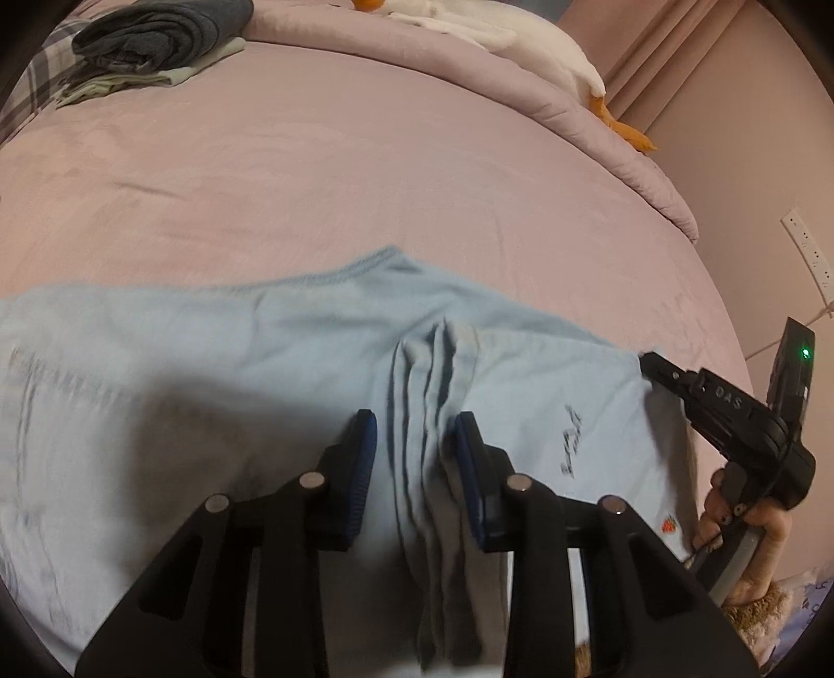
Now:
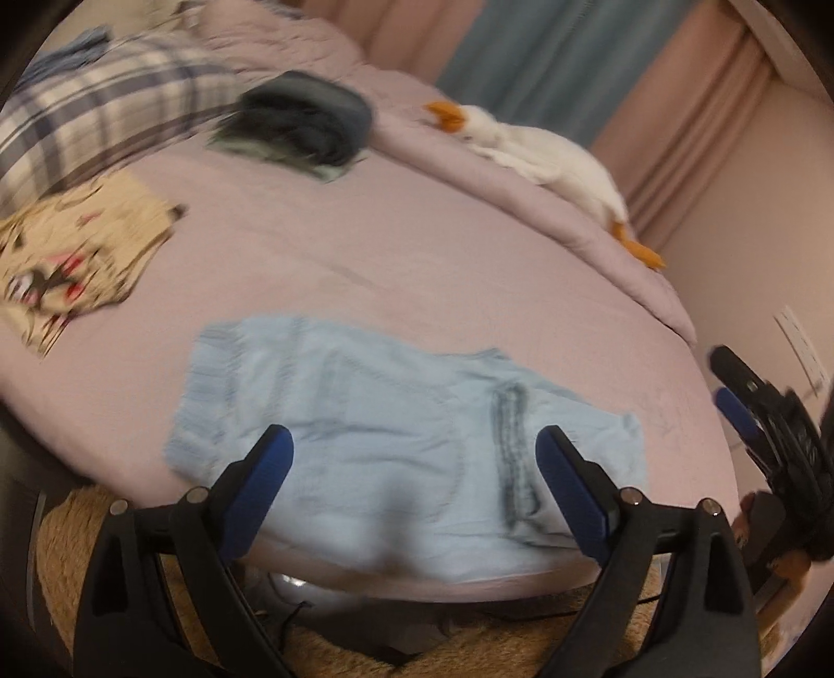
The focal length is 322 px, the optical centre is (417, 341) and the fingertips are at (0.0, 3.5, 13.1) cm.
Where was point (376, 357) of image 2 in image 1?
[81, 341]
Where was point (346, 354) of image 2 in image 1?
[26, 354]
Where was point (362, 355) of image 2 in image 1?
[53, 347]
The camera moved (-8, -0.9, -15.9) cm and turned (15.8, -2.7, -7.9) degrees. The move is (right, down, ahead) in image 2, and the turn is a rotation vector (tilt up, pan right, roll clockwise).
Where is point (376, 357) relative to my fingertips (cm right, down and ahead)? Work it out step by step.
Same point in image 1: (81, 341)
Lens distortion: too large to triangulate
Estimated depth ~ 22.0 cm
Right of the camera = (x - centre x) * depth / focal length = (376 - 417) * 22.0 / 322 = -2.8 cm
Down from the camera = (y - centre y) * depth / focal length = (357 - 341) * 22.0 / 322 = 1.1 cm
Offset = (right, down, depth) - fingertips = (-2.8, 1.1, 22.0) - (0.0, 3.5, 13.1) = (-2.8, -2.4, 8.9) cm
Between the fingers? no
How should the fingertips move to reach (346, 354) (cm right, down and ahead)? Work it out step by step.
Same point in image 1: (26, 354)
Lens distortion: too large to triangulate
Estimated depth ~ 20.6 cm
Right of the camera = (x - centre x) * depth / focal length = (346 - 417) * 20.6 / 322 = -4.5 cm
Down from the camera = (y - centre y) * depth / focal length = (354 - 341) * 20.6 / 322 = 0.8 cm
Offset = (right, down, depth) - fingertips = (-4.5, 0.8, 20.6) - (0.0, 3.5, 13.1) = (-4.5, -2.7, 7.5) cm
Between the fingers? no
